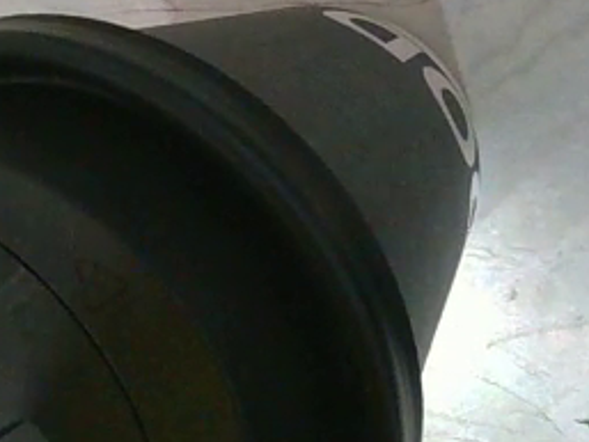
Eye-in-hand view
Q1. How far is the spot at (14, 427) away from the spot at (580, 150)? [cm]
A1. 12.8 cm

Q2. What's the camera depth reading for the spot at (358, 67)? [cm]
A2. 14.8 cm

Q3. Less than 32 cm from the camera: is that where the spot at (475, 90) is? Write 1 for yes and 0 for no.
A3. 1

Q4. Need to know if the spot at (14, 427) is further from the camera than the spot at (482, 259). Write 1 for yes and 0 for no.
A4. 0

